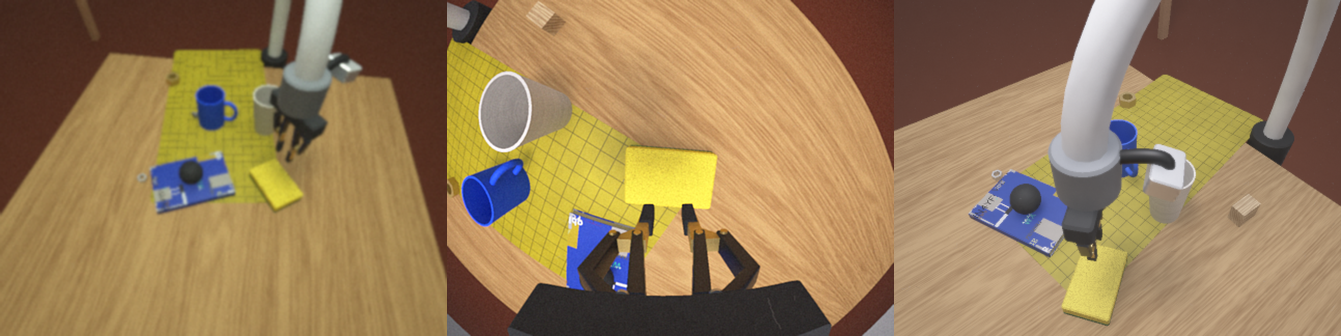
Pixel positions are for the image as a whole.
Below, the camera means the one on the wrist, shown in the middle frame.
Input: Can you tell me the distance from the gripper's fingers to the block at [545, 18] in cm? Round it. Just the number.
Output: 29
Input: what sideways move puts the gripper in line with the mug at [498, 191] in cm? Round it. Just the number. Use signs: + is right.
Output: -22
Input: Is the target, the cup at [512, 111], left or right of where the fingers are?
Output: left
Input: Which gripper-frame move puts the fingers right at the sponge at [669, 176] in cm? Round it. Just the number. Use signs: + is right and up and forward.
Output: [0, 0, 9]
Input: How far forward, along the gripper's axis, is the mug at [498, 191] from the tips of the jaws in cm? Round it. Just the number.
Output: 5
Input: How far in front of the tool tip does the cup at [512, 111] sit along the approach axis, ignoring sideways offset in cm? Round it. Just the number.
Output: 6
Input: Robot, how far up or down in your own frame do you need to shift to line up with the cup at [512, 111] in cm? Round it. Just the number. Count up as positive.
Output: 9
